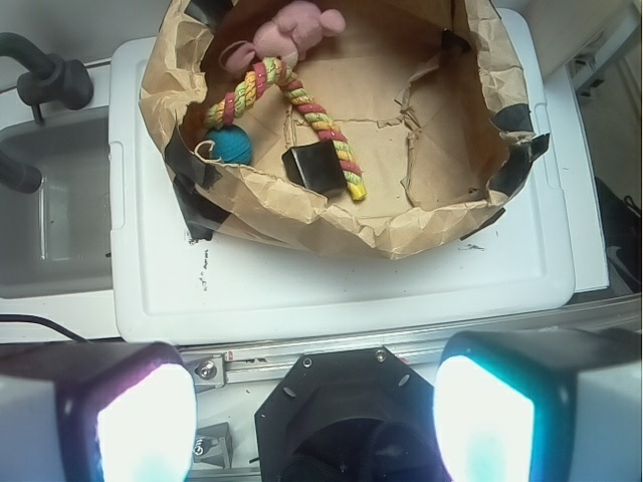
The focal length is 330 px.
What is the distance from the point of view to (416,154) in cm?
29.2

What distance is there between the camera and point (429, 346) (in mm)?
293

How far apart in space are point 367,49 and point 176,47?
6.88 inches

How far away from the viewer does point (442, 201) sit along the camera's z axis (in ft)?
0.94

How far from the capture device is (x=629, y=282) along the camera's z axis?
0.30m

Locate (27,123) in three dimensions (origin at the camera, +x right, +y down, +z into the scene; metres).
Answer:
(-0.302, -0.133, 0.331)

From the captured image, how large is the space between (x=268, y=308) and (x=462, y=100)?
0.825 ft

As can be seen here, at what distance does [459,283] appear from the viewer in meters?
0.30

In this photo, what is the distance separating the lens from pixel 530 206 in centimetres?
30.4

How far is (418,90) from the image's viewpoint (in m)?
0.29

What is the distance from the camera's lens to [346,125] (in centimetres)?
29.8

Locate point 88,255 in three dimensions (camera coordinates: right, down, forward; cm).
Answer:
(-21.6, 1.0, 32.1)

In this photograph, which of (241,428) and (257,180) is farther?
(241,428)

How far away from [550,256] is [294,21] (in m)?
0.31

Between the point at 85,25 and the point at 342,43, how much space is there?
0.25 meters

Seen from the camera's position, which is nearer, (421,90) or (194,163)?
(194,163)

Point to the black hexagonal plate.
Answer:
[342, 423]
